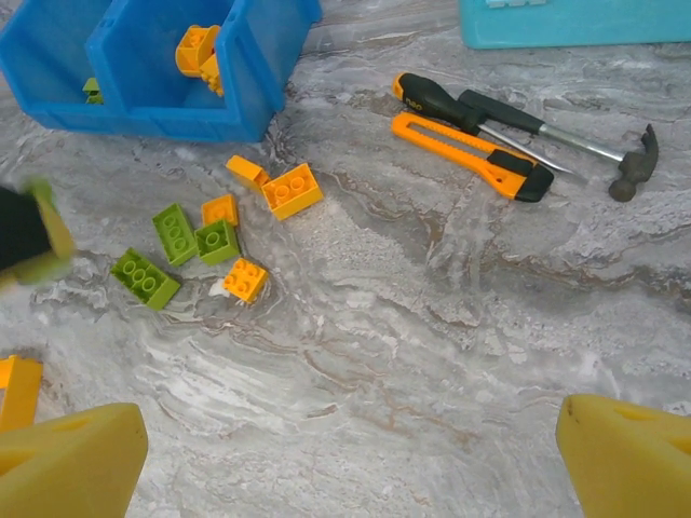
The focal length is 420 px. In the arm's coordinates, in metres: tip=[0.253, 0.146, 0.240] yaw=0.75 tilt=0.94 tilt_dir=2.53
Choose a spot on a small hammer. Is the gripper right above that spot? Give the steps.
Small hammer: at (637, 166)
Going straight down, the gripper lands at: (441, 452)
Gap right in the picture ≈ 0.171 m
Gap up in the picture ≈ 0.194 m
Picture right, in the arm's axes = (cos(yaw), sin(yaw)) = (cos(0.75), sin(0.75)) = (0.732, 0.682)
Picture up, in the arm's axes = (-sin(yaw), cos(yaw)) = (-0.682, 0.732)
Move = gap right × picture right + gap up × picture up = 0.171 × (0.732, 0.682) + 0.194 × (-0.682, 0.732) = (-0.007, 0.259) m
Target = tip + move = (0.253, 0.146) + (-0.007, 0.259) = (0.246, 0.405) m
Distance to move = √((-0.007)² + 0.259²) = 0.259 m
Lined up (within 0.02 m)? 0.259 ≥ 0.02, so no
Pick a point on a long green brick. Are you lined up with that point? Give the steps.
Long green brick: at (174, 229)
Going straight down, the gripper lands at: (441, 452)
Gap right in the picture ≈ -0.234 m
Gap up in the picture ≈ 0.204 m
Picture right, in the arm's axes = (cos(yaw), sin(yaw)) = (cos(0.75), sin(0.75)) = (0.732, 0.682)
Picture up, in the arm's axes = (-sin(yaw), cos(yaw)) = (-0.682, 0.732)
Move = gap right × picture right + gap up × picture up = -0.234 × (0.732, 0.682) + 0.204 × (-0.682, 0.732) = (-0.310, -0.010) m
Target = tip + move = (0.253, 0.146) + (-0.310, -0.010) = (-0.057, 0.136) m
Distance to move = √((-0.310)² + (-0.010)²) = 0.310 m
Lined up (within 0.02 m)? 0.310 ≥ 0.02, so no
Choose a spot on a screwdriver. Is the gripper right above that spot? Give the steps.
Screwdriver: at (423, 96)
Going straight down, the gripper lands at: (441, 452)
Gap right in the picture ≈ 0.020 m (measured in the arm's xy plane; from this camera angle, the point appears left of the landing spot)
Gap up in the picture ≈ 0.294 m
Picture right, in the arm's axes = (cos(yaw), sin(yaw)) = (cos(0.75), sin(0.75)) = (0.732, 0.682)
Picture up, in the arm's axes = (-sin(yaw), cos(yaw)) = (-0.682, 0.732)
Move = gap right × picture right + gap up × picture up = 0.020 × (0.732, 0.682) + 0.294 × (-0.682, 0.732) = (-0.186, 0.229) m
Target = tip + move = (0.253, 0.146) + (-0.186, 0.229) = (0.067, 0.375) m
Distance to move = √((-0.186)² + 0.229²) = 0.295 m
Lined up (within 0.02 m)? 0.295 ≥ 0.02, so no
